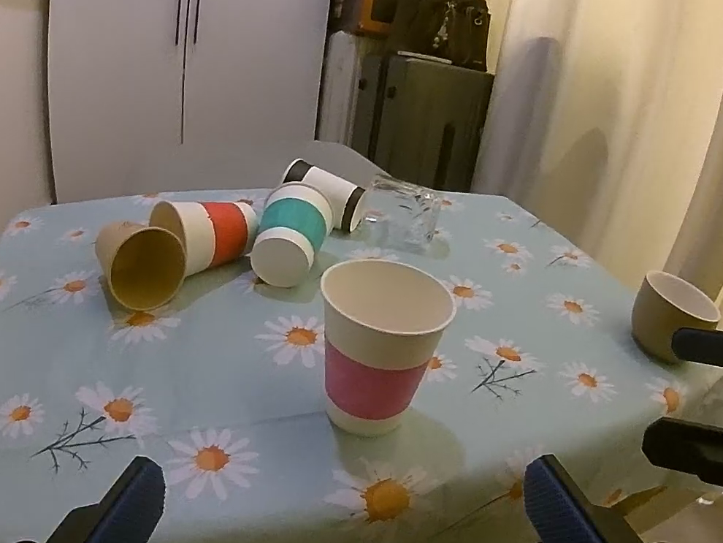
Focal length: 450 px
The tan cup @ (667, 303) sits 359 millimetres from the camera.
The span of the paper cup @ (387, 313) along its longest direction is 103 millimetres.
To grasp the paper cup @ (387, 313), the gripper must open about 60 millimetres.
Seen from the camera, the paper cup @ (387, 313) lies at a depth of 275 millimetres.
